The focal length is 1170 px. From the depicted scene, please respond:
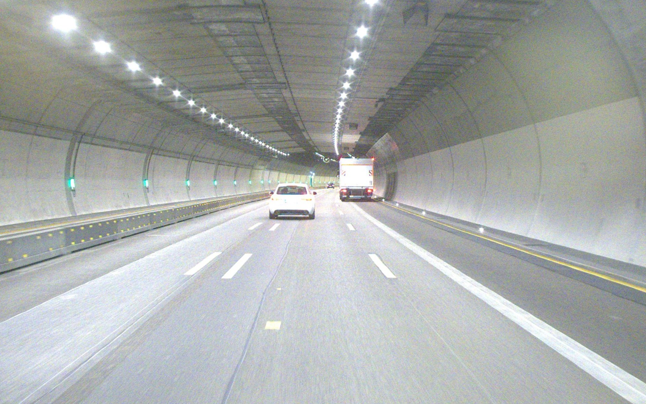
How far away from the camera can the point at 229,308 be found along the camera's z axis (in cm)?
1402

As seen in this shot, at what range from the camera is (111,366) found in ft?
31.3

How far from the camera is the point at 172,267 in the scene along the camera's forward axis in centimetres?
2012

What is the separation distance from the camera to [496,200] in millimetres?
39299

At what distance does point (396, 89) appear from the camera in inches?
1810

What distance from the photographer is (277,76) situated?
4244 centimetres

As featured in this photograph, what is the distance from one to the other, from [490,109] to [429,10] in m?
14.9

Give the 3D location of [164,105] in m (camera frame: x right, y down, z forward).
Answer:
(-7.10, -4.31, 52.34)

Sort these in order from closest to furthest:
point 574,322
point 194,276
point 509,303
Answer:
1. point 574,322
2. point 509,303
3. point 194,276

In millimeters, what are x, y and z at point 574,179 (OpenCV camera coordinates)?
(5925, -520, 27527)

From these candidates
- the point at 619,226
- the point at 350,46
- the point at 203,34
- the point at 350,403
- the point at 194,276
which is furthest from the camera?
the point at 350,46

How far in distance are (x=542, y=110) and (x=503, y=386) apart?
72.1ft

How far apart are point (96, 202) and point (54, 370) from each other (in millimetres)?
40981

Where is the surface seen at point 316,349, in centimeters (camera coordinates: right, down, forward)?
(-6, 133, 1066)

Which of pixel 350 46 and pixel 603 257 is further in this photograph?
pixel 350 46

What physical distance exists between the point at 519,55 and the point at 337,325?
17.9 metres

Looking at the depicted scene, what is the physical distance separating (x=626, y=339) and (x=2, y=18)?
17.3m

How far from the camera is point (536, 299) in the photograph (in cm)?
1533

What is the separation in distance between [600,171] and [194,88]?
2351 centimetres

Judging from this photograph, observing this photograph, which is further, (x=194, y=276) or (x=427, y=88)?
(x=427, y=88)

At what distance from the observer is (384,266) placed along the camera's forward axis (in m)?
20.6

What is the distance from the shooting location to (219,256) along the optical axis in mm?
23077

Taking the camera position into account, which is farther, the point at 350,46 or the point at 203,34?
the point at 350,46
